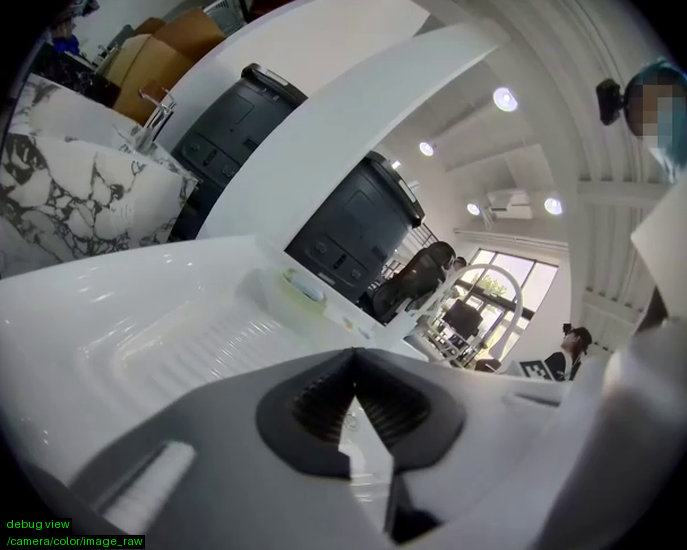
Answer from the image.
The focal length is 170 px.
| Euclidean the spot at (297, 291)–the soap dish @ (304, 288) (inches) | 0.7 |
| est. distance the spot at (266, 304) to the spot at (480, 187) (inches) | 268.3 |
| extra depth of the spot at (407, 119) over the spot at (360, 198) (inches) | 127.5 |
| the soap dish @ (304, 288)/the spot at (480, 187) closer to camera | soap dish @ (304, 288) |
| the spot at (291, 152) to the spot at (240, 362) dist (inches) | 17.7 |
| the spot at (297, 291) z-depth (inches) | 13.2 |
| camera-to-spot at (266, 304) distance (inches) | 12.6 |
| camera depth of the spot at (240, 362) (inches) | 6.9 |
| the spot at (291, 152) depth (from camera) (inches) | 14.1 |
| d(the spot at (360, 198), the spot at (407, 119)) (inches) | 230.2 |
